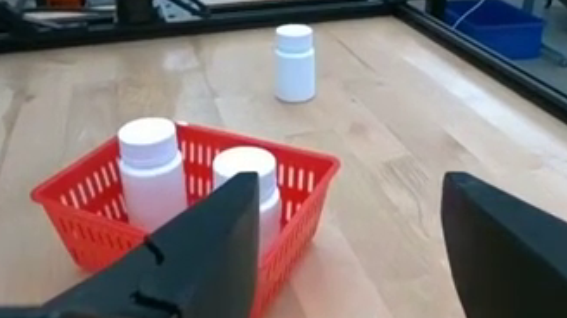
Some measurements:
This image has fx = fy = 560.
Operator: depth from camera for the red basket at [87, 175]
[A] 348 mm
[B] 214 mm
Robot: A
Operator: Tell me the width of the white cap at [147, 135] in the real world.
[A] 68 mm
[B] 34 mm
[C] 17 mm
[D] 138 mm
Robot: B
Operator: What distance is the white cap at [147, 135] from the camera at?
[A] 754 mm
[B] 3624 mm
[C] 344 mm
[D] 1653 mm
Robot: C
